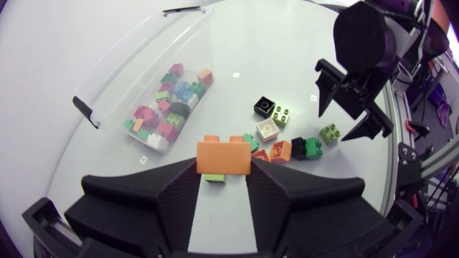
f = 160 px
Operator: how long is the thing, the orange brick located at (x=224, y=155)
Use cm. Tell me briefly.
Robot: 3.2 cm.
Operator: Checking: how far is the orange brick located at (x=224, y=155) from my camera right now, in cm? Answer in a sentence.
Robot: I'd say 9.3 cm.
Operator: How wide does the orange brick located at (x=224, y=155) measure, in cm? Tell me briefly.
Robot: Around 2.0 cm, I'd say.
